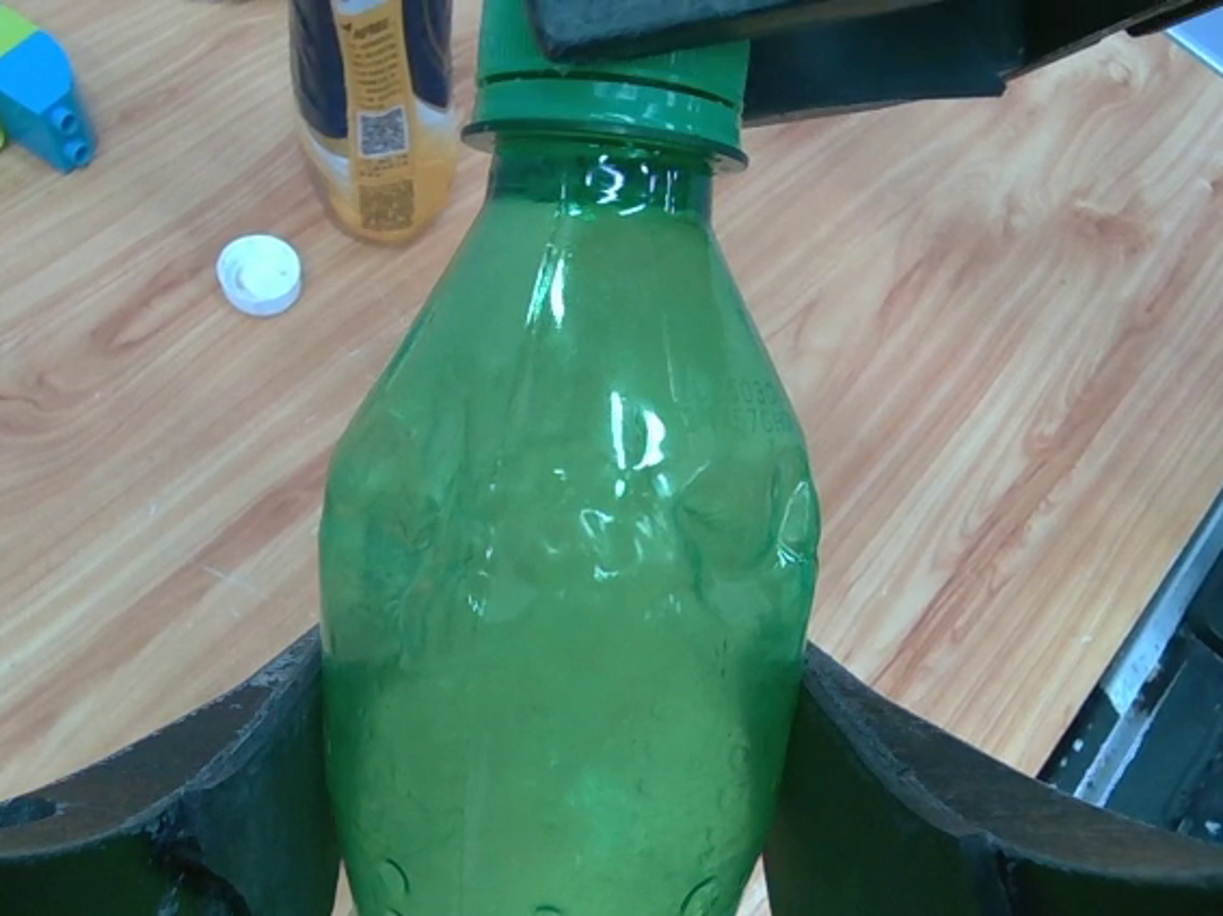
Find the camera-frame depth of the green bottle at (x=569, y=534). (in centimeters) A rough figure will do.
roughly 9cm

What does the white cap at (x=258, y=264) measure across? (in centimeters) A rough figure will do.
roughly 3cm

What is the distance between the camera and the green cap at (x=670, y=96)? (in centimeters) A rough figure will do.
roughly 9cm

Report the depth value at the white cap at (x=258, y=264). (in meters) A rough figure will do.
roughly 0.36m

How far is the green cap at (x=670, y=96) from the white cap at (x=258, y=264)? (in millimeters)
roughly 300mm

